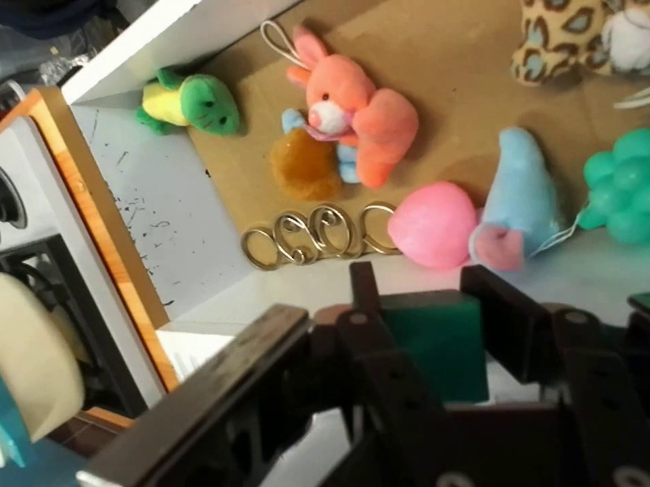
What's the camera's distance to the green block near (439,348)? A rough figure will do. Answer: About 135 millimeters.
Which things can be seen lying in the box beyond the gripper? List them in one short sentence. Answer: There are several soft toys, a row of curled metal rings, a pink rounded object and a green bumpy ball.
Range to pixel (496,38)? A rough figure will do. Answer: It's about 200 millimeters away.
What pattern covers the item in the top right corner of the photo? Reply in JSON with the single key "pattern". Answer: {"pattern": "leopard spots"}
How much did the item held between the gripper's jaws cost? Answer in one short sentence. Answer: I can't tell its price from a photo.
